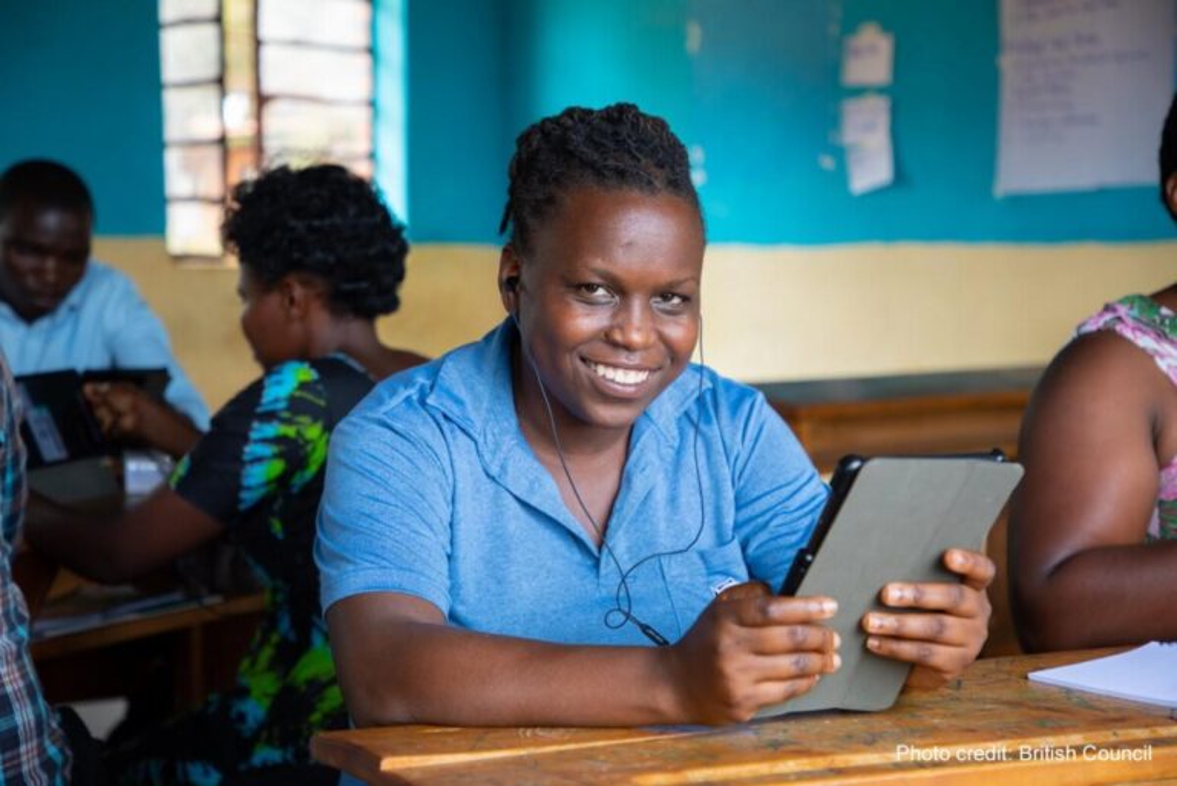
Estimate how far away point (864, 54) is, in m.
6.402
